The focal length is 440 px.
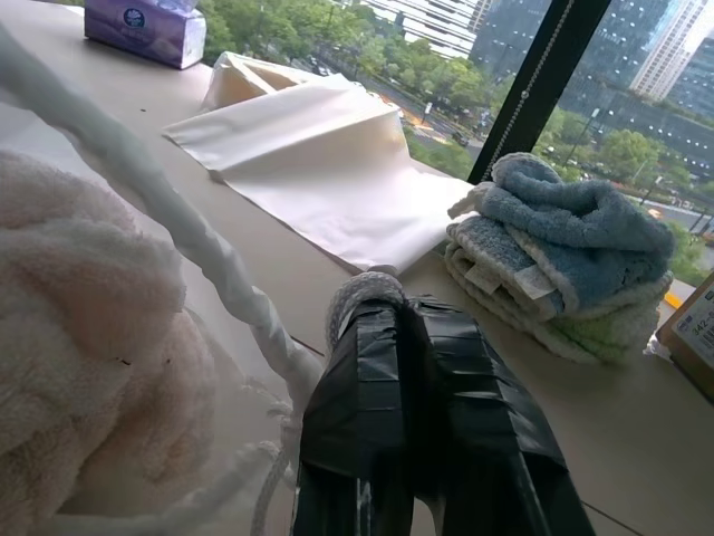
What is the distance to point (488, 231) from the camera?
30.5 cm

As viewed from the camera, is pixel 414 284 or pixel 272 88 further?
pixel 272 88

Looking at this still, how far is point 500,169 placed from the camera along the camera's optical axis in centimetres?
33.4

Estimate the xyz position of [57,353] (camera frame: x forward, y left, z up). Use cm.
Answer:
(9.5, 6.5, -1.8)

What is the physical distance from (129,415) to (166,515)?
0.030 metres

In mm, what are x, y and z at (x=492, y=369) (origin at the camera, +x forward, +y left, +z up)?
(65, -21, -15)

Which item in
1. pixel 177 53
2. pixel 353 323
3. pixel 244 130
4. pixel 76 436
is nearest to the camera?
pixel 353 323

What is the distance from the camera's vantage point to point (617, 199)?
270 millimetres

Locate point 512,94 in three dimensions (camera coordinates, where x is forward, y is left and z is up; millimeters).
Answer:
(596, -222, 246)

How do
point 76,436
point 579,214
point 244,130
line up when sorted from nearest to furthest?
point 76,436
point 579,214
point 244,130

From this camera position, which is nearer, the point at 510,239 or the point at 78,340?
the point at 78,340

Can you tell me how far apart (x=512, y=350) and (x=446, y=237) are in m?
0.112

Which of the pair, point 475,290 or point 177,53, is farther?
point 177,53

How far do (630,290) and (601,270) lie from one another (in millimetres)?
28

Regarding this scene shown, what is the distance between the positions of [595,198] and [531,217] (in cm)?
4.0

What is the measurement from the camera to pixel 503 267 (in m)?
0.280

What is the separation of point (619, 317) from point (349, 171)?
0.846 feet

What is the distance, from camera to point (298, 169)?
1.257 feet

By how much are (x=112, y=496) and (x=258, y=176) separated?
0.912 ft

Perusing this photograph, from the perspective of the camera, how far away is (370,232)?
34.2cm

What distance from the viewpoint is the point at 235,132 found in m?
0.390

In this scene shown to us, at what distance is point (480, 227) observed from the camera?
312 mm

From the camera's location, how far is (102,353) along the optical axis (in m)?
0.102
